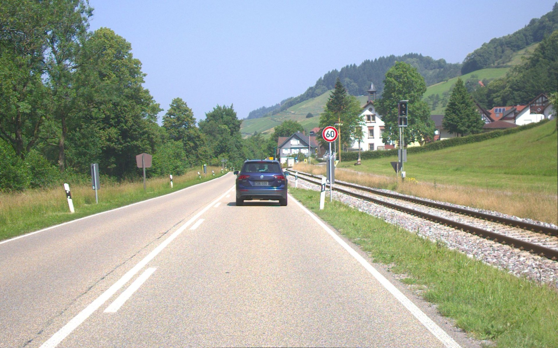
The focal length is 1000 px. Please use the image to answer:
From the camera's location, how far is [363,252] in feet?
57.4

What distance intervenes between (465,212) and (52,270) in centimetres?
2273

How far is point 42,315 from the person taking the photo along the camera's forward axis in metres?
10.0

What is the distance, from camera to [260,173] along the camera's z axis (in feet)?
110

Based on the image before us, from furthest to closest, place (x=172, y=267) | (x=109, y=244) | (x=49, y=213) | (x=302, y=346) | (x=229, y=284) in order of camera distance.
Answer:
1. (x=49, y=213)
2. (x=109, y=244)
3. (x=172, y=267)
4. (x=229, y=284)
5. (x=302, y=346)

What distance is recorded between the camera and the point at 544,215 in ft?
97.1

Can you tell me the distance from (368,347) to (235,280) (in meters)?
4.90

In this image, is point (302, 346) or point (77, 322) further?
point (77, 322)

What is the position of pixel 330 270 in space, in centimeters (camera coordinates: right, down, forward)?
(78, 146, 1463)

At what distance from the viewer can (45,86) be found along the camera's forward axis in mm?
79773

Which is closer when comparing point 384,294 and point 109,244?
point 384,294

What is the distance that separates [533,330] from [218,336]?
2.89m

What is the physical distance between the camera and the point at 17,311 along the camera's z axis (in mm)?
10405

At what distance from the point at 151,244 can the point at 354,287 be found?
24.3ft

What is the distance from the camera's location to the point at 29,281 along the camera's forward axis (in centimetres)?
1316

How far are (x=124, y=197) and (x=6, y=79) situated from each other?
3049 centimetres

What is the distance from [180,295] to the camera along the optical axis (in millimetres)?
11684

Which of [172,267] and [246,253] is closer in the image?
[172,267]

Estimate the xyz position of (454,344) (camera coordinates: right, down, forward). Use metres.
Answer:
(1.54, 1.50, 8.65)

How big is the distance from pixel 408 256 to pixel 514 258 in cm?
247

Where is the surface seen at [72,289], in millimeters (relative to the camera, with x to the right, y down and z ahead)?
(-2518, 1456, 12249)

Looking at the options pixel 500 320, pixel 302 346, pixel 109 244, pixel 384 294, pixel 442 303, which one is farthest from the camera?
pixel 109 244

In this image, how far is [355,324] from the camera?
9.67 meters
